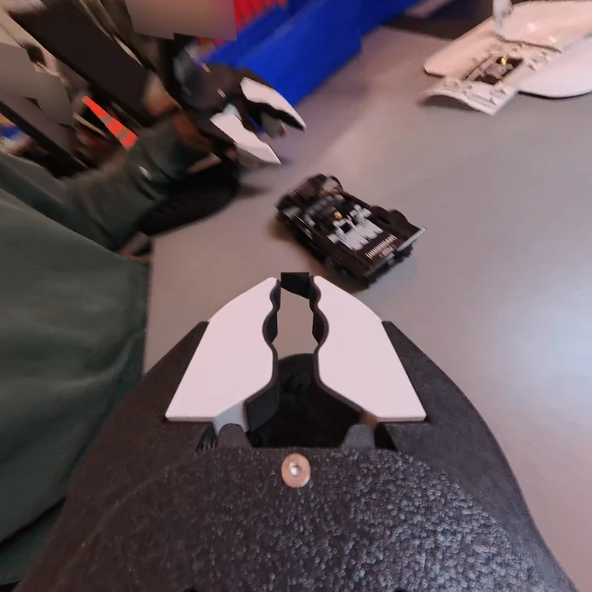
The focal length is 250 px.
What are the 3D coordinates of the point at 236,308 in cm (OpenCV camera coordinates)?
(-2.5, 0.5, 10.2)

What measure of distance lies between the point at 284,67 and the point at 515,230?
0.44m

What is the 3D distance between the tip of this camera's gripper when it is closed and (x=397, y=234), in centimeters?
11.4

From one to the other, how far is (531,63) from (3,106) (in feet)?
2.99

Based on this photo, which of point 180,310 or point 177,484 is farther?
point 180,310

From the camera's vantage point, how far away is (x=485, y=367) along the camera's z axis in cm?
16.2

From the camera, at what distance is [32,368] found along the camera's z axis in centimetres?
19.6

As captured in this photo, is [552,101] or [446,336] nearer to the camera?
[446,336]

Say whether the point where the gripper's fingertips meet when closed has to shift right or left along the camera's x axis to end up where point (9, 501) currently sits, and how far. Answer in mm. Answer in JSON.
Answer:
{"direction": "left", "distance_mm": 208}

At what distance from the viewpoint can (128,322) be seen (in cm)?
27.4

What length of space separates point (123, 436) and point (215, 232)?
323 millimetres

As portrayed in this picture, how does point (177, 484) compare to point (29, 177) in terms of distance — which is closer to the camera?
point (177, 484)

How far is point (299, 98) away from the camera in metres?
0.46

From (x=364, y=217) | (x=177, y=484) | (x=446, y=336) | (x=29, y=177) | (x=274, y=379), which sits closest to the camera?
(x=177, y=484)

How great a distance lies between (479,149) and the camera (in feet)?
0.84

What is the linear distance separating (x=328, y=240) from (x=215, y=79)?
26.6 centimetres

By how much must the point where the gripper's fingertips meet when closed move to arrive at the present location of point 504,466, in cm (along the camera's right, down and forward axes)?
(4.5, 4.5, -9.0)

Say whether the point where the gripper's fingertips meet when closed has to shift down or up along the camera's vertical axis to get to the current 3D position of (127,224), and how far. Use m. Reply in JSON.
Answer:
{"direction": "up", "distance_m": 0.108}

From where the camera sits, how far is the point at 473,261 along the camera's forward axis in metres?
0.20

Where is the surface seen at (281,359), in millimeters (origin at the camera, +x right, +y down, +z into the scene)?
(-12, 51, 199)

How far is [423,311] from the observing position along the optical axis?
7.63 inches

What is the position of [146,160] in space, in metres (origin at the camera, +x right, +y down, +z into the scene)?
(-0.222, -0.202, 0.369)

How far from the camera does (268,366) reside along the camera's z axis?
77mm

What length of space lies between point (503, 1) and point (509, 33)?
3.6 centimetres

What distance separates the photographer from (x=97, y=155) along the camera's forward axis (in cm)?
306.9

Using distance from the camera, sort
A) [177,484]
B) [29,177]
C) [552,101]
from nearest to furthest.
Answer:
[177,484], [552,101], [29,177]

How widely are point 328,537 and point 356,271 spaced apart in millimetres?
176
